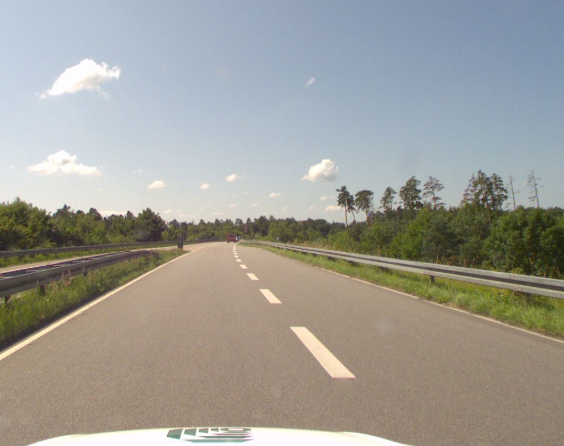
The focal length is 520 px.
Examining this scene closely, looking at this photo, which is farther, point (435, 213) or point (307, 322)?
point (435, 213)

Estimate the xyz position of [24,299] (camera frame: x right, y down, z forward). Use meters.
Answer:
(-5.54, 1.61, 10.29)

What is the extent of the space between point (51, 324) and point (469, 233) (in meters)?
55.1

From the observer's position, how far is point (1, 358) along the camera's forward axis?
5.93 meters

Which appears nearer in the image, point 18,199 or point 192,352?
point 192,352

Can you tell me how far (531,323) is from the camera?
29.5 feet

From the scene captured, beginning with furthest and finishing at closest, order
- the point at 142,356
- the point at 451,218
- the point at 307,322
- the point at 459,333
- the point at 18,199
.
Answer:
the point at 451,218 → the point at 18,199 → the point at 307,322 → the point at 459,333 → the point at 142,356

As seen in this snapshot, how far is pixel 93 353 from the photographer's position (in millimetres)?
6402

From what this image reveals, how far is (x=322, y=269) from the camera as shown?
74.4ft

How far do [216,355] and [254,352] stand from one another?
0.56 meters

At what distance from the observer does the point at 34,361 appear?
5.81 meters

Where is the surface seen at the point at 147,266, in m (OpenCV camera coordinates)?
(-6.15, 1.93, 22.47)

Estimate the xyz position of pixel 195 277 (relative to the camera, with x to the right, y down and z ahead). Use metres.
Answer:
(-3.28, 1.95, 18.50)

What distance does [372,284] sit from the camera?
53.3 feet

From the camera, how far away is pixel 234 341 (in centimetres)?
730

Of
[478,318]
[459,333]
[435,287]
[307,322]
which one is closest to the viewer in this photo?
[459,333]

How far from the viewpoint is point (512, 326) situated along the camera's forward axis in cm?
903

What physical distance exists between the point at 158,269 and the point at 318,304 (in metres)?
13.0

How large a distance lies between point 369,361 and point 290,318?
309 centimetres

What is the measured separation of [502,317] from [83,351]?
713cm

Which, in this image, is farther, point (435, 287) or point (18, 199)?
point (18, 199)

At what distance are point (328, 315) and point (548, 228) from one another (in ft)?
129

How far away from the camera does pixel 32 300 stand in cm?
948
